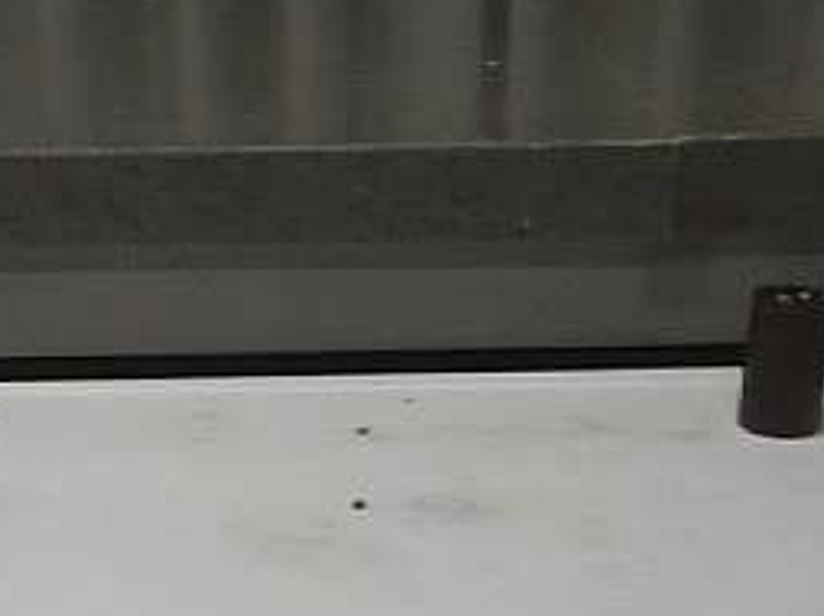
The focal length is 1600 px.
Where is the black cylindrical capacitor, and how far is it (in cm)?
(789, 332), 57.6 cm
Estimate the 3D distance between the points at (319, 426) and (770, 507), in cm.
17.2
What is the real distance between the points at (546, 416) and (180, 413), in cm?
14.4
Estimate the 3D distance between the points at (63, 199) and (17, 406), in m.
0.084
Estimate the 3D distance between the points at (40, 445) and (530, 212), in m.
0.210
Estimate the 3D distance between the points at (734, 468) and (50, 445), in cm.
25.2
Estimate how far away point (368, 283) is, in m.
0.656
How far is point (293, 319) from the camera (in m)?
0.662
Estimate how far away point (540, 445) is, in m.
0.596
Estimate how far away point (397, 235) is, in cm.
63.0
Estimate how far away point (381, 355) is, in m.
0.669
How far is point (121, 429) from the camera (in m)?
0.617
